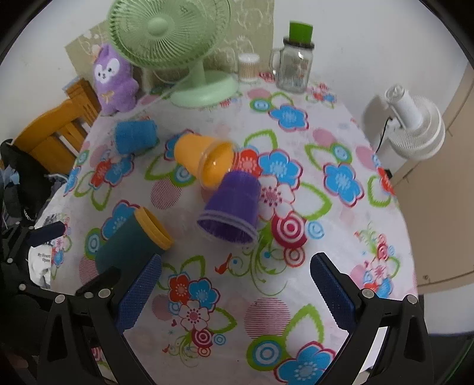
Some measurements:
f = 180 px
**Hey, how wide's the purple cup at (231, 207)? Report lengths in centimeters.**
5.8 cm

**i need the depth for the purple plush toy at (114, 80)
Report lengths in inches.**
12.1 in

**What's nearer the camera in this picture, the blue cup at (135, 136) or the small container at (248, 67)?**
the blue cup

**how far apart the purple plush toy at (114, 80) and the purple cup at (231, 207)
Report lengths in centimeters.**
45.5 cm

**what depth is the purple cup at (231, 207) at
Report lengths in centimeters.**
18.5 cm

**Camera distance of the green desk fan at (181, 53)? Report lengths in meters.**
0.223 m

